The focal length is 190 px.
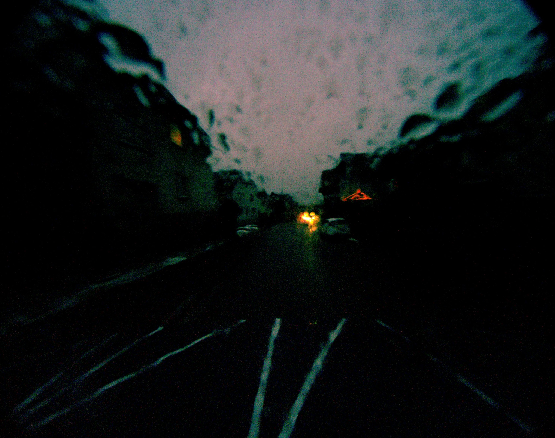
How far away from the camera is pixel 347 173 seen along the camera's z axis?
33.6 meters

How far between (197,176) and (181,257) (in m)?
8.01

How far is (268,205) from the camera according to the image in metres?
57.2

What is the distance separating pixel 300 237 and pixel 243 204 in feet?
67.5

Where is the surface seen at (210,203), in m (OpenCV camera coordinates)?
(-5.90, -1.50, 16.96)

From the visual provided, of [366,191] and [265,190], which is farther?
[265,190]

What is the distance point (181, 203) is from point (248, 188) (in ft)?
85.6

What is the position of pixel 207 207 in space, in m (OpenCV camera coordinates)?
(-5.85, -1.09, 16.03)

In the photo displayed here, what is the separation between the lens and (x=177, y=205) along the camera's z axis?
36.3 ft

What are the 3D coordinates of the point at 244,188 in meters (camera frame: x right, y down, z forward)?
(-6.31, -6.11, 35.94)

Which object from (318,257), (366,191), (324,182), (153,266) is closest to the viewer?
(153,266)

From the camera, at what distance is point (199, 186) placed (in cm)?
1455

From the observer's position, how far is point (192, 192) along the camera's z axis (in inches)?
523

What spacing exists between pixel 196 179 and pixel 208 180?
2.83 m

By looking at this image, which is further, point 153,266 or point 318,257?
point 318,257

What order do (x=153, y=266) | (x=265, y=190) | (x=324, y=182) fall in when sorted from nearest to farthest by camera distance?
(x=153, y=266)
(x=324, y=182)
(x=265, y=190)

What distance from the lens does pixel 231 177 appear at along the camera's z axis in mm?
35372

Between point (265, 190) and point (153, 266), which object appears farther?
point (265, 190)

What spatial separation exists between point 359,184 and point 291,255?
2421 cm

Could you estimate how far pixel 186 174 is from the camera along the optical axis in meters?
12.5

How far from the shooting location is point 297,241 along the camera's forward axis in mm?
14448

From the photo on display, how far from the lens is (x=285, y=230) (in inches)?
1086

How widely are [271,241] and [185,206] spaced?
20.4 feet
